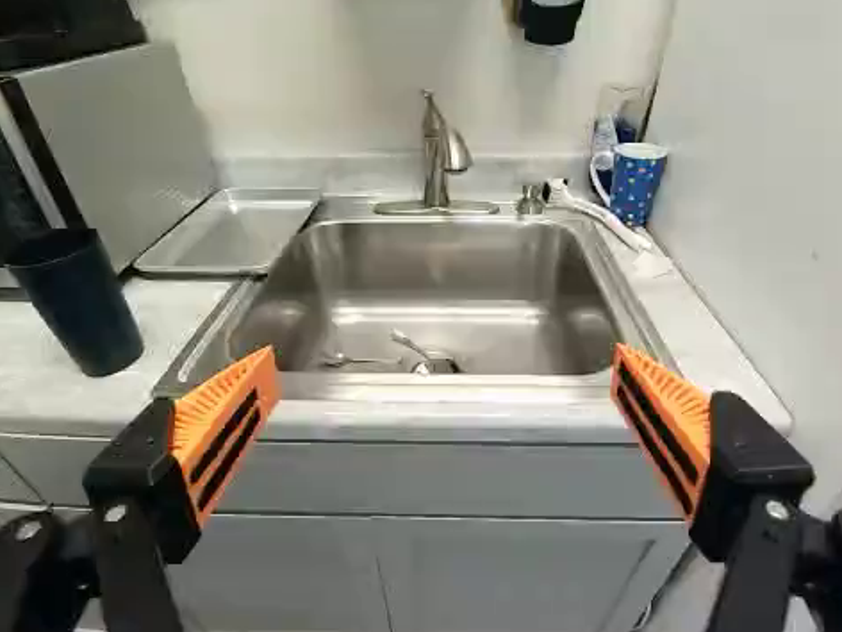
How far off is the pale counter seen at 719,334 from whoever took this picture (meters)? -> 0.536
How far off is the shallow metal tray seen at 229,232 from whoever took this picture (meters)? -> 0.775
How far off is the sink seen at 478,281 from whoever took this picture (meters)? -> 0.836
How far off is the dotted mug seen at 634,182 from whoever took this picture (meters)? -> 0.715
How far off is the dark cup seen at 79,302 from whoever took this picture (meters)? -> 0.436
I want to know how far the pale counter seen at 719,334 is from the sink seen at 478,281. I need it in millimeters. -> 414
